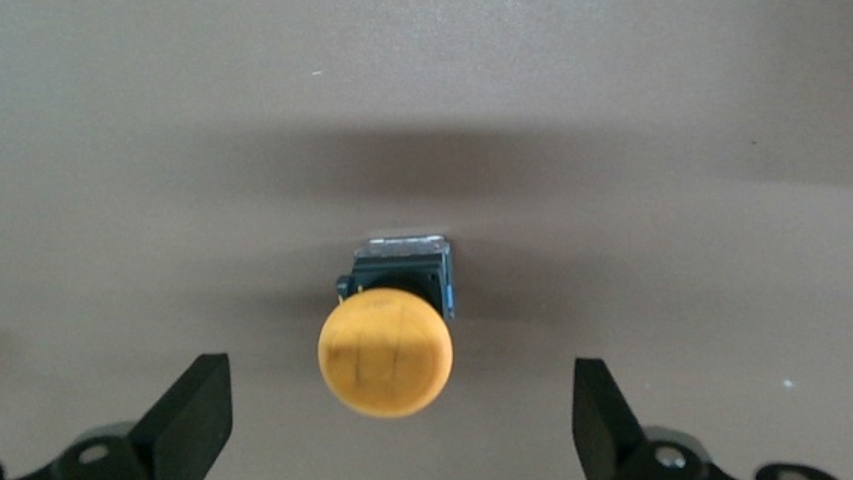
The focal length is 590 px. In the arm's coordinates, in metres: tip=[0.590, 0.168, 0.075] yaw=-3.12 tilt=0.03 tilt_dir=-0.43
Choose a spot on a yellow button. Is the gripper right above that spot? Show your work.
Yellow button: pixel (384, 343)
Where the gripper would land: (407, 373)
Offset right in the image ≈ -0.006 m
Offset up in the image ≈ 0.009 m
Image right, in the arm's axes = (cos(yaw), sin(yaw)) = (cos(-3.12), sin(-3.12)) = (-1.000, -0.022)
Image up, in the arm's axes = (-sin(yaw), cos(yaw)) = (0.022, -1.000)
Move = offset right * image right + offset up * image up = -0.006 * (-1.000, -0.022) + 0.009 * (0.022, -1.000) = (0.006, -0.009) m
Target = tip + move = (0.590, 0.168) + (0.006, -0.009) = (0.596, 0.159) m
Distance to move = sqrt(0.006^2 + (-0.009)^2) = 0.011 m
Lined up (within 0.02 m)? 0.011 < 0.02, so yes
